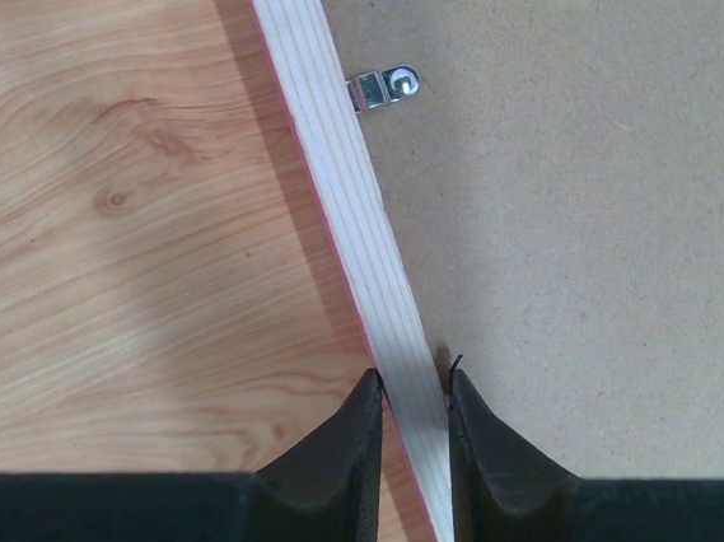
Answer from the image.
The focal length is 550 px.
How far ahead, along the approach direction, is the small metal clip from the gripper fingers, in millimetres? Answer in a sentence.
The approach-axis offset between the TCP and the small metal clip is 48 millimeters.
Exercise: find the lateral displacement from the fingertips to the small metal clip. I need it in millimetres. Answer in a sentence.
The side offset from the fingertips to the small metal clip works out to 11 millimeters to the left.
